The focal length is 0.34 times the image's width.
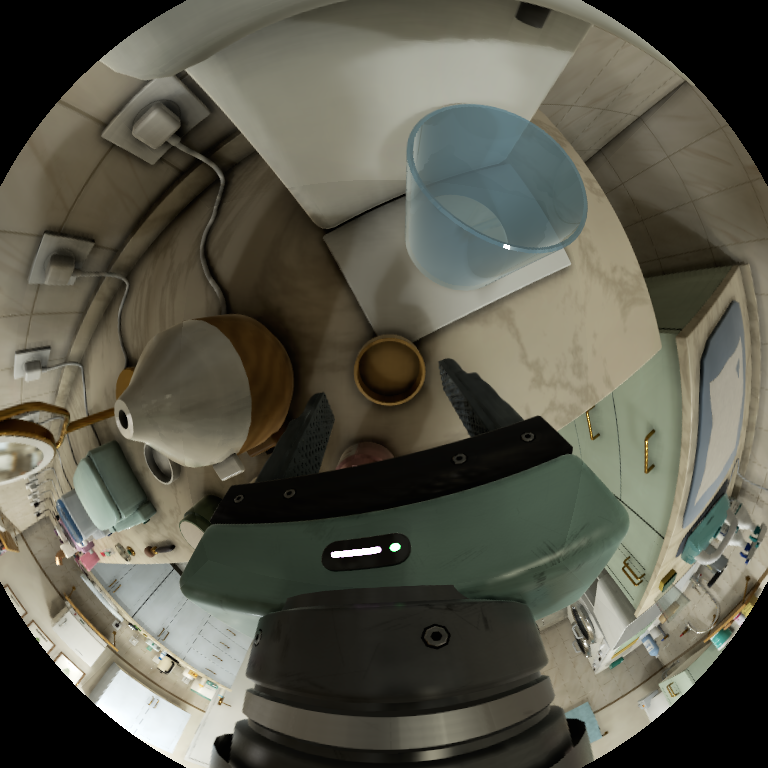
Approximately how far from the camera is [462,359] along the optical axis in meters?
0.234

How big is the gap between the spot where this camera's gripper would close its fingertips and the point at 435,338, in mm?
81

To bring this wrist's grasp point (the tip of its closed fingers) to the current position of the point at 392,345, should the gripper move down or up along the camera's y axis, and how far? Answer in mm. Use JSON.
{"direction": "up", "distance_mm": 39}

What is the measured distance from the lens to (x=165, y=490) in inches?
11.41

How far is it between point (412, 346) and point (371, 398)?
0.187 ft

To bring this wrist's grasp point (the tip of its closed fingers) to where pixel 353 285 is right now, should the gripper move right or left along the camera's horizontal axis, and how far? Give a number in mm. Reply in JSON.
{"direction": "left", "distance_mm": 27}

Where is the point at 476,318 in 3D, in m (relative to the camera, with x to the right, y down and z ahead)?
(0.086, -0.061, 0.227)

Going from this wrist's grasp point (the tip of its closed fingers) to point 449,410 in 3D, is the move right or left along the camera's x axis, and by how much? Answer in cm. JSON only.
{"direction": "right", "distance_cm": 6.2}

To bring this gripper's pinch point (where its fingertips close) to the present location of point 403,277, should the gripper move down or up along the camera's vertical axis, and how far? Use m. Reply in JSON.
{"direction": "up", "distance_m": 0.099}

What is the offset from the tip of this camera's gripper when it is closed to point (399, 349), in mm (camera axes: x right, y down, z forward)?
(13, -35, 39)

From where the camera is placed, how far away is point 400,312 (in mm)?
222

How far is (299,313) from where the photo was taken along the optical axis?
0.234 m

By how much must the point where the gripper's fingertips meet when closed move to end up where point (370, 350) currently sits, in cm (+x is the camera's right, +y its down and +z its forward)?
(-1.2, -3.5, 4.0)

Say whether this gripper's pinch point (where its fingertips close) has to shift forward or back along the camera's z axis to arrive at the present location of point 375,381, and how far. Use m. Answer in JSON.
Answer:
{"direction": "forward", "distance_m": 0.050}

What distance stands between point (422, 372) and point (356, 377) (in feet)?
0.182

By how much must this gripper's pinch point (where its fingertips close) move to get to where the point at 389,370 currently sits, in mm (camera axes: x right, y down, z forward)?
(5, -17, 46)

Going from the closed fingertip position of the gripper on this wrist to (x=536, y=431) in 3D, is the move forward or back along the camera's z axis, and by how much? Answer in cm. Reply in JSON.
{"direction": "back", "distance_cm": 12.1}

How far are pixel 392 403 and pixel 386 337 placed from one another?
0.058 m

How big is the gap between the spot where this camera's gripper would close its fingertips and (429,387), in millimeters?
69

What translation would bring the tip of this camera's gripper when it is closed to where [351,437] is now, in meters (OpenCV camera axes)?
(-0.033, 0.048, 0.067)
